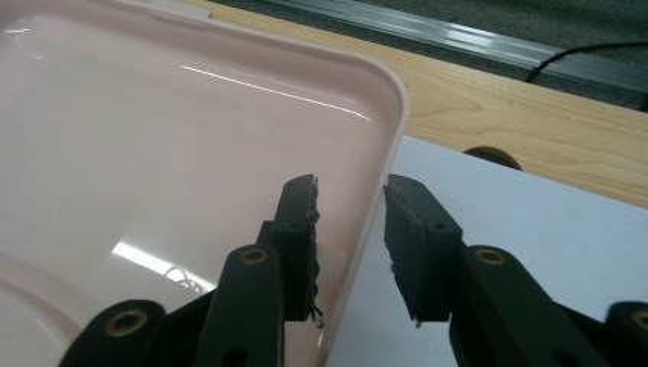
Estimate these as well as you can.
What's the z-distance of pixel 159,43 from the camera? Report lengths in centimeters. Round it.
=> I'd estimate 17 centimeters.
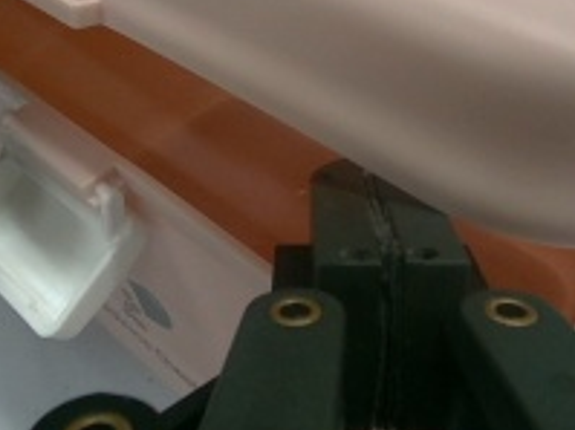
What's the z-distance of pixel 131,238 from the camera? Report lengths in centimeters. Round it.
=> I'd estimate 14 centimeters.
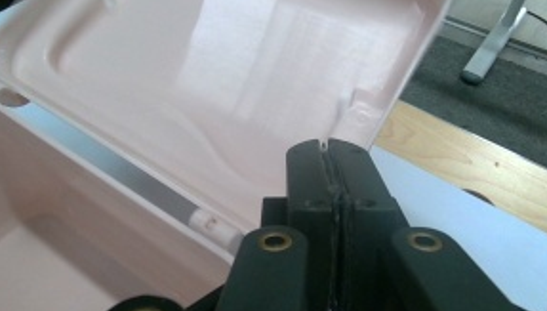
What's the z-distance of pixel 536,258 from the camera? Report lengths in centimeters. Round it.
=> I'd estimate 29 centimeters.
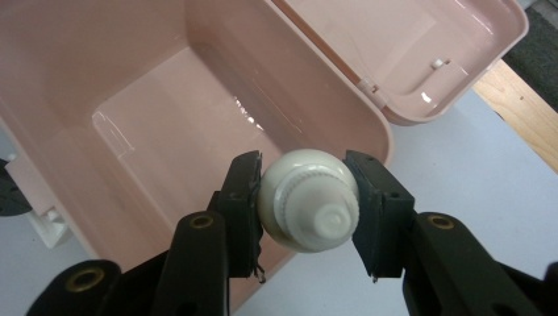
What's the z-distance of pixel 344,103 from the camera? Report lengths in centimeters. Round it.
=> I'd estimate 18 centimeters.
